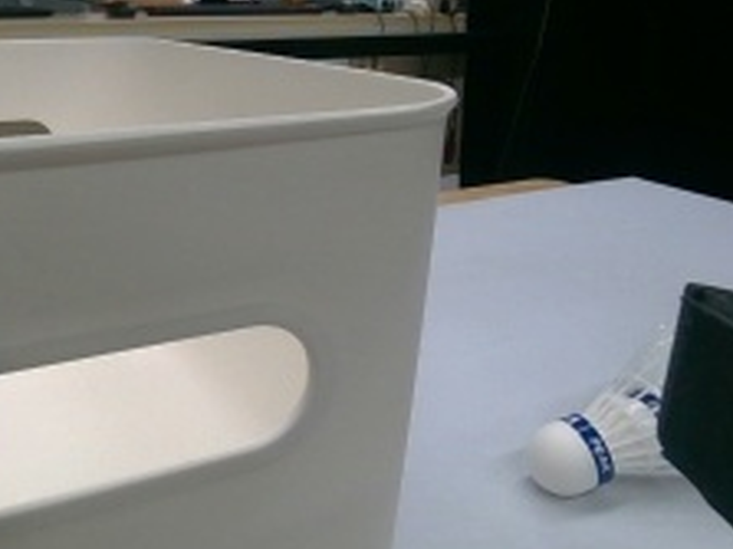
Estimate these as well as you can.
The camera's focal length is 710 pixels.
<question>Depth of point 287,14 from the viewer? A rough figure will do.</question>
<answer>1.7 meters</answer>
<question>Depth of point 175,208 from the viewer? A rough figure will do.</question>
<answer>0.1 meters</answer>
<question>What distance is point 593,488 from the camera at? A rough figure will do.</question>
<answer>0.3 meters</answer>
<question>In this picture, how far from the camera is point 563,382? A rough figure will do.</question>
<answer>0.3 meters</answer>
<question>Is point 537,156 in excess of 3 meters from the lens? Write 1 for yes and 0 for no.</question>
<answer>0</answer>
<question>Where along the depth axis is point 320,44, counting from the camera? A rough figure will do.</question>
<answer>1.5 meters</answer>
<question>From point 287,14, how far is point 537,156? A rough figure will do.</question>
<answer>0.7 meters</answer>
